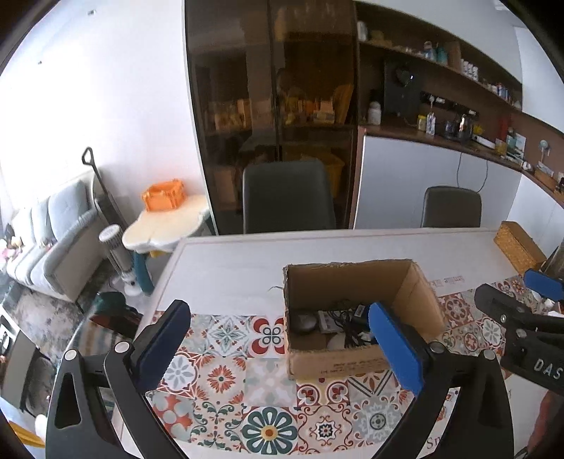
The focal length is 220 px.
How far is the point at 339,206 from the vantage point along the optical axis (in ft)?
4.293

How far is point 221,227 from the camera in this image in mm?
1387

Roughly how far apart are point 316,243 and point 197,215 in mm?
930

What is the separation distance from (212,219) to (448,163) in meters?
1.505

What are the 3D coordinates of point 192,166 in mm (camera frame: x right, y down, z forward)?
(-632, -533, 1419)

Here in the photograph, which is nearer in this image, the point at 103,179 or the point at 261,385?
the point at 261,385

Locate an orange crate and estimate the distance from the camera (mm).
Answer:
(164, 194), 1302 mm

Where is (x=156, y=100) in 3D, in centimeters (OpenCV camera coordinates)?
(-87.3, -98.3, 111.2)

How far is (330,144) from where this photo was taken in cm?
110.0

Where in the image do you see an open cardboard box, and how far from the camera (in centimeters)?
(416, 282), 31.7 centimeters

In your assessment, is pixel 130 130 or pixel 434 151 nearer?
pixel 434 151

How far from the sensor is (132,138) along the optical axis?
4.116 ft

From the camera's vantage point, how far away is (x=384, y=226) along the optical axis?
1165 millimetres

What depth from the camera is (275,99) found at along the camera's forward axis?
0.906 meters

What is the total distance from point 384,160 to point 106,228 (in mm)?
1811

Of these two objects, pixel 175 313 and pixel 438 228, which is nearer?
pixel 175 313

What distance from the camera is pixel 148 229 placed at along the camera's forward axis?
3.964 feet

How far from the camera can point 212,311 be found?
45.4 centimetres

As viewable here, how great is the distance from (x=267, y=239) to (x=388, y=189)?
0.767m
